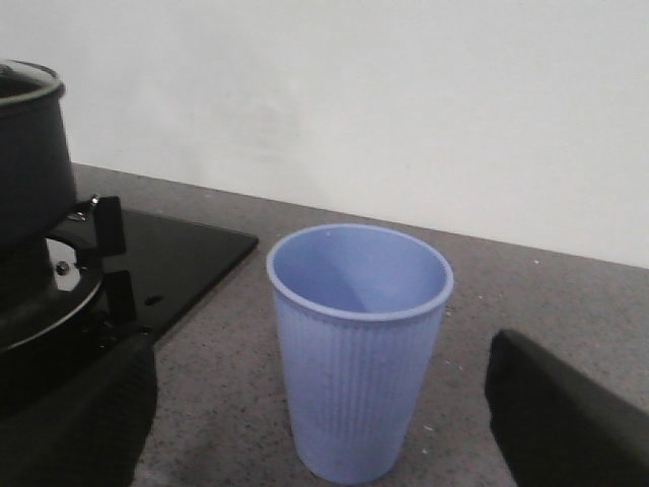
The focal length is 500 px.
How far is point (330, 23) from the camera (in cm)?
47.1
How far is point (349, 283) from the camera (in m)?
0.262
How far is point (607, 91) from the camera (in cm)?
41.9
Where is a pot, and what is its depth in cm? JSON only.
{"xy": [37, 180], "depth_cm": 30.4}
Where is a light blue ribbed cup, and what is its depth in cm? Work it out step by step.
Pixel: (361, 291)
Edge pixels: (352, 224), (390, 467)
Apparent span = √((390 - 352)² + (467 - 224)²) = 246 px
Actual span ≈ 12.2 cm
Distance from the camera = focal length · actual span / apparent span = 500 · 12.2 / 246 = 24.8 cm
